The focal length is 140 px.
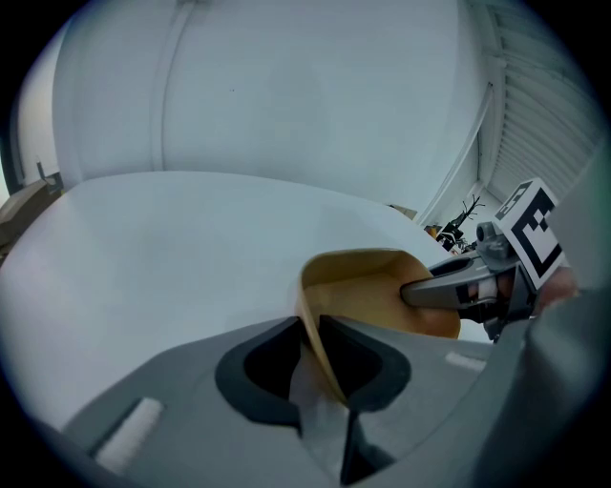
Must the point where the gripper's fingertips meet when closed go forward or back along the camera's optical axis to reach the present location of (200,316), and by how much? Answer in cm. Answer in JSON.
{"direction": "back", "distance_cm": 2.1}

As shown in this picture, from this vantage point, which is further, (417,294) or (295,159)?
(295,159)

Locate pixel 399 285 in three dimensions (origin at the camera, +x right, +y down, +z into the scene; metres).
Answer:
(0.112, 0.048, 0.154)

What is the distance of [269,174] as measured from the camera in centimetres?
40.8

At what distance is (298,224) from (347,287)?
0.424 feet

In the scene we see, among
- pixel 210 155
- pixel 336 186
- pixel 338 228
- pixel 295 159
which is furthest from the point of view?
pixel 336 186

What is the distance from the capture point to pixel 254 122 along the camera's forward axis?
0.289 m

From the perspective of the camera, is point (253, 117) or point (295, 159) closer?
point (253, 117)

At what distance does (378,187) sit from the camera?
0.654 meters

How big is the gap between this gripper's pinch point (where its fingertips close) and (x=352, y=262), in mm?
59

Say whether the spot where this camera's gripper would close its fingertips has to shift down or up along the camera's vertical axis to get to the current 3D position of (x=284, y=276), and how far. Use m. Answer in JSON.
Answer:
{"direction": "up", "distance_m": 0.021}

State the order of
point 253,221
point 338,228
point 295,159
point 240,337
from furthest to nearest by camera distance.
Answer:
point 295,159, point 338,228, point 253,221, point 240,337

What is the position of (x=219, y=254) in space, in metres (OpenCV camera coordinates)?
(-0.094, 0.009, 0.138)

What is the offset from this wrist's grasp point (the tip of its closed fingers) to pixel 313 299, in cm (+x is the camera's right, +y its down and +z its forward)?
(-0.2, -0.3, 1.9)

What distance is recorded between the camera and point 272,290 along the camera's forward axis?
130 mm

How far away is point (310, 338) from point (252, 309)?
0.054 meters

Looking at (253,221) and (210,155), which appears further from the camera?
(210,155)

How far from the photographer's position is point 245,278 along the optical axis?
0.129 meters

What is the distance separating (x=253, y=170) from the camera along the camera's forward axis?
1.237 ft

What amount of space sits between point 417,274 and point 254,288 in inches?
7.16

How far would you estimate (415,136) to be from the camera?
506 mm

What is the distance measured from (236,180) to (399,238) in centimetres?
41.6

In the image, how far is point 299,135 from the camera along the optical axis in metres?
0.359

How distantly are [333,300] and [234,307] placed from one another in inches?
3.52

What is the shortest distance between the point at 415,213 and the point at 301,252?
4.527ft

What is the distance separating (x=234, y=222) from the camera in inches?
7.21

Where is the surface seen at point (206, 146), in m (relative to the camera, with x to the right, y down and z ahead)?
(-0.255, -0.254, 0.276)
